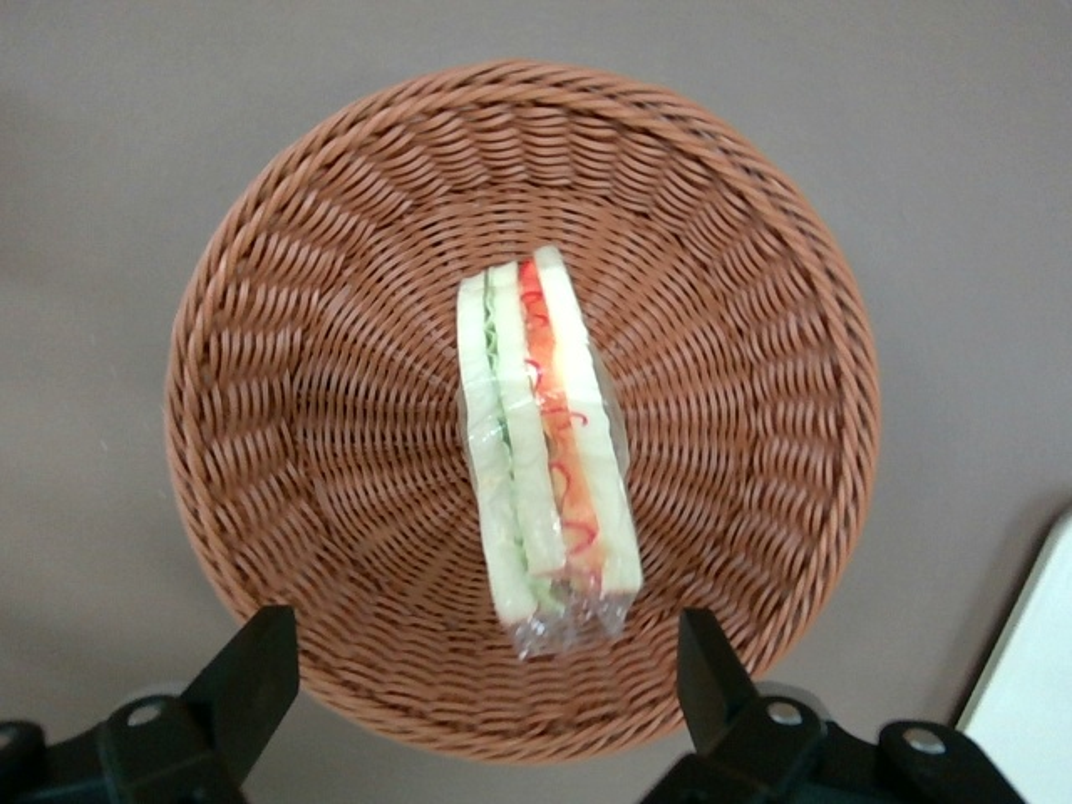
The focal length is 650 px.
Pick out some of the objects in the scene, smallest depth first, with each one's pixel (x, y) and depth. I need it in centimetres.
- wrapped sandwich: [558, 536], 20.0 cm
- brown wicker basket: [315, 453], 31.0 cm
- white rectangular object: [1019, 709], 34.3 cm

